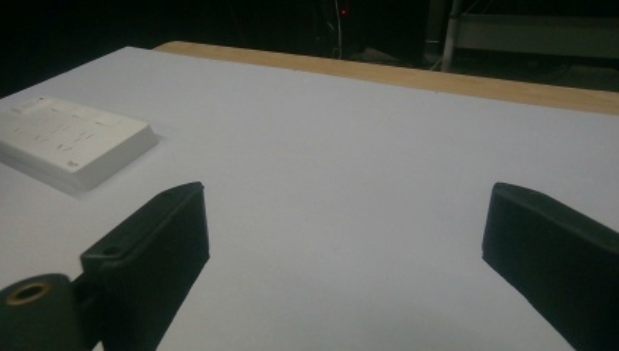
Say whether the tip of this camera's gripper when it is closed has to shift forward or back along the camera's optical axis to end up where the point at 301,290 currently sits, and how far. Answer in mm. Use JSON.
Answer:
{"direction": "forward", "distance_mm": 88}

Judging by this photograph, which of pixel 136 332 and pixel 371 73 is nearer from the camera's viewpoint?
pixel 136 332

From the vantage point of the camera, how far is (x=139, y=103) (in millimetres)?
428

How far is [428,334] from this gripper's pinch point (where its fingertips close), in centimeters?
11.6

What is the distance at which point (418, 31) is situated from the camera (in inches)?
65.87

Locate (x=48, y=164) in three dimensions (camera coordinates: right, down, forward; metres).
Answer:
(-0.244, -0.011, 0.296)

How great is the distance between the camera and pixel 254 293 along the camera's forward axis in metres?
0.202

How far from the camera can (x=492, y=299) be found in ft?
0.613

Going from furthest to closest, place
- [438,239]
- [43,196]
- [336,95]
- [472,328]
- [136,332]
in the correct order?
[336,95], [43,196], [438,239], [472,328], [136,332]

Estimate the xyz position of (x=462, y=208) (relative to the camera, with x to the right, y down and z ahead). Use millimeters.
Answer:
(118, 24, 243)

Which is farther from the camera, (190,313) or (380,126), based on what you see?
(380,126)

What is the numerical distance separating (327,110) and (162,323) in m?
0.325

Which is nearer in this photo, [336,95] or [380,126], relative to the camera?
[380,126]

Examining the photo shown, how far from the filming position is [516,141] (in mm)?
300

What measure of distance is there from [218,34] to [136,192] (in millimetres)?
1366

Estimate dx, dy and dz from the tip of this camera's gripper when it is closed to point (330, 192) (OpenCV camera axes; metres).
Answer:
(0.010, 0.005, 0.154)

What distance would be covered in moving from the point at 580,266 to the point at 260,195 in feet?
0.746

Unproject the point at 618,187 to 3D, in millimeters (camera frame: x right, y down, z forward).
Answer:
(242, 9, 246)

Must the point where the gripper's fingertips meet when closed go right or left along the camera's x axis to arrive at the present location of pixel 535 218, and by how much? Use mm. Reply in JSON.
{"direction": "right", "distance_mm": 44}

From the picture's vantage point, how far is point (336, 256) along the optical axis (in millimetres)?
218

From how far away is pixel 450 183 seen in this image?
26.4 cm

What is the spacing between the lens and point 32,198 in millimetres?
290

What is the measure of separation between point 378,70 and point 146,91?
33.7 cm

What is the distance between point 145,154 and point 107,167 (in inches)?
1.57

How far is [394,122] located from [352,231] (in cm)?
15.8

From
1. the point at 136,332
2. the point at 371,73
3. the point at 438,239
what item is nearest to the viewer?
the point at 136,332

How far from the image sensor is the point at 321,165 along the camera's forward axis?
11.58 inches
